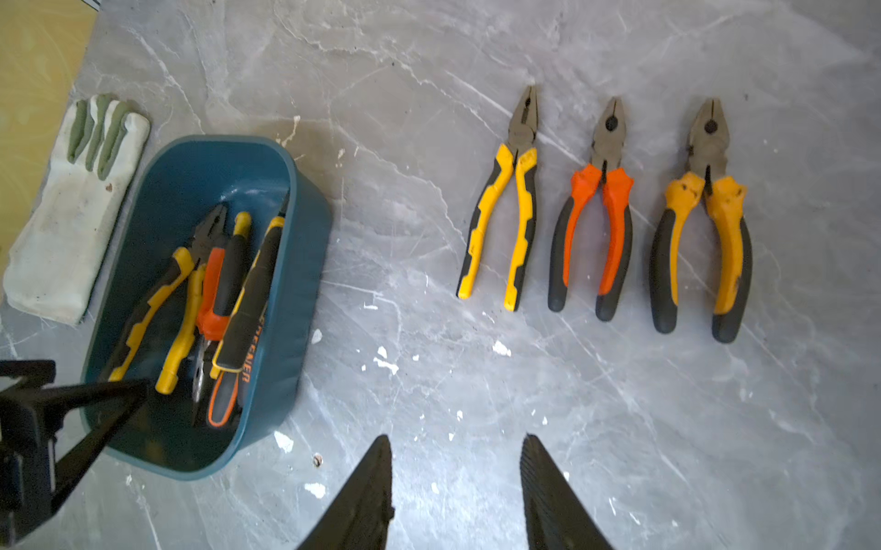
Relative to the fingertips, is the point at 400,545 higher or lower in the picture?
lower

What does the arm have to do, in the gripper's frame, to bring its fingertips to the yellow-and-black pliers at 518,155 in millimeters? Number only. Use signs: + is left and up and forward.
-55, 57, 209

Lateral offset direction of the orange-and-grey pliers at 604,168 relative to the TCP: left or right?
right

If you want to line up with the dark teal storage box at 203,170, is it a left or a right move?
left

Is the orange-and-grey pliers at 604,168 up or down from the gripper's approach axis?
up

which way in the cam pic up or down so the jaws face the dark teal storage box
up

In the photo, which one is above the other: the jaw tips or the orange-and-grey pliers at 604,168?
the orange-and-grey pliers at 604,168

